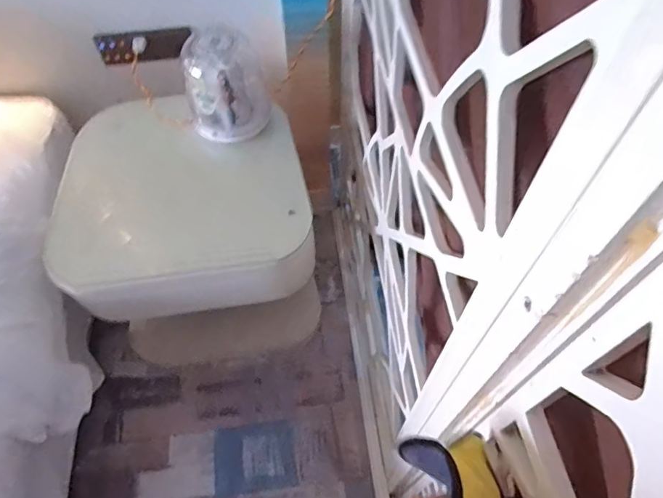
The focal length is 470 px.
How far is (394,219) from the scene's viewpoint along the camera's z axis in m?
0.877

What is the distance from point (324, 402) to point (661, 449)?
1.185 m

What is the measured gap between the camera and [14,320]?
0.904 meters

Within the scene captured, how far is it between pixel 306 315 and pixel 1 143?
93.7 cm

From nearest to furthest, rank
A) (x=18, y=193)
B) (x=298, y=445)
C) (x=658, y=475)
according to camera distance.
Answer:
(x=658, y=475) → (x=18, y=193) → (x=298, y=445)

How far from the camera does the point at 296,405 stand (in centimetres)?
134.8

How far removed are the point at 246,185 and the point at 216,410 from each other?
0.651 metres

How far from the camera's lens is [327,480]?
123.9 cm

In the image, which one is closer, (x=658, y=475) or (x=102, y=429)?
(x=658, y=475)

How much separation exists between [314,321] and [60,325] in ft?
2.327

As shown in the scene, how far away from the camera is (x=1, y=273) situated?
3.088ft

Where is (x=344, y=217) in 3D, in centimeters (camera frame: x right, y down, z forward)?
(4.5, -10.8, 163.8)

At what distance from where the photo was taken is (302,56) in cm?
116.6

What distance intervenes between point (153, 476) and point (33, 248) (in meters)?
0.676

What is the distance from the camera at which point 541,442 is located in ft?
1.194

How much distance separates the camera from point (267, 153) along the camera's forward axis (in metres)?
1.322

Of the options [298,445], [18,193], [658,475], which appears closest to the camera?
[658,475]

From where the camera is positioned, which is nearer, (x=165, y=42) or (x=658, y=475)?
(x=658, y=475)

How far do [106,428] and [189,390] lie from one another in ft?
0.815

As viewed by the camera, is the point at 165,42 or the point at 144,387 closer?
the point at 165,42

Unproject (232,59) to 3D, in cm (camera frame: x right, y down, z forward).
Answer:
(-20.8, -39.5, 97.9)

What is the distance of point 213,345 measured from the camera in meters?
1.429

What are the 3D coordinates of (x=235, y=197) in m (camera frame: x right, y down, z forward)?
(-0.280, -0.151, 1.372)
